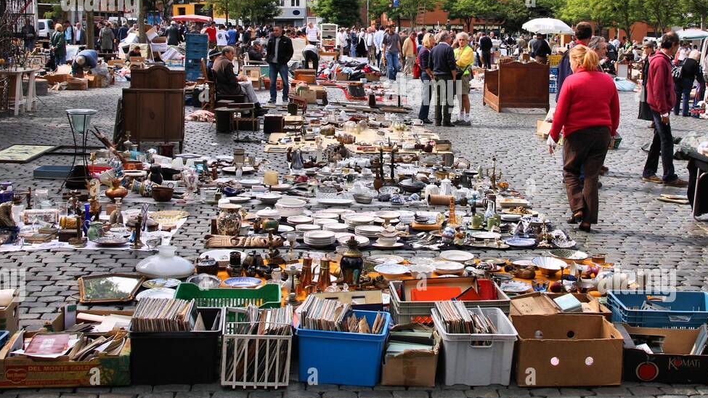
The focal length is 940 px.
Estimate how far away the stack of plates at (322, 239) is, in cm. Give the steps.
Endpoints: (303, 239), (337, 239)
Real span ≈ 32.4 cm
Apparent span = 337 - 303 = 34 px
Distance from the camera = focal length × real span / apparent span = 940 × 32.4 / 34 = 895.8 cm
